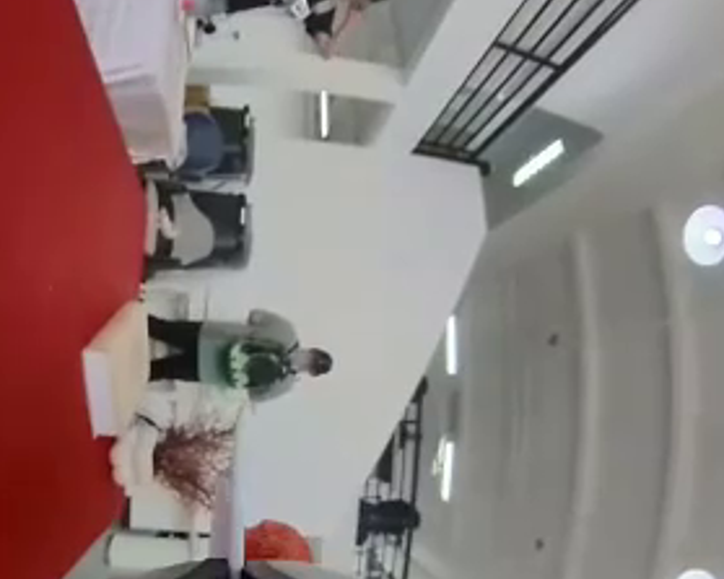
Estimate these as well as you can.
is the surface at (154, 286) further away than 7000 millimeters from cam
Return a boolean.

false

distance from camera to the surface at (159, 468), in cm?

57.0 centimeters

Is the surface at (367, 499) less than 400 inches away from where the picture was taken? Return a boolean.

true

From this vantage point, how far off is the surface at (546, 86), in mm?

3622 millimeters

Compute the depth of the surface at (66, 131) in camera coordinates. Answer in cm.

35.9 centimeters

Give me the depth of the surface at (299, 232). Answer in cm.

374.4 centimeters

